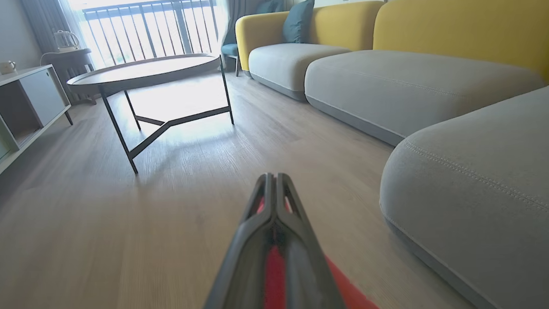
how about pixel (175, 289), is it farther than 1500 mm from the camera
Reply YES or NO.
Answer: NO
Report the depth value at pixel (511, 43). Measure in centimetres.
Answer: About 99.8 cm.
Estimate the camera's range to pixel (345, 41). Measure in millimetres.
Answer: Close to 1901 mm.
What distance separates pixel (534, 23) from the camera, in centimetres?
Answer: Roughly 91.2 cm from the viewpoint.
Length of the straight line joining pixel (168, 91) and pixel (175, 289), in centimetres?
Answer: Close to 233.3 cm.
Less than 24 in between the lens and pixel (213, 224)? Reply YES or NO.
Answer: NO
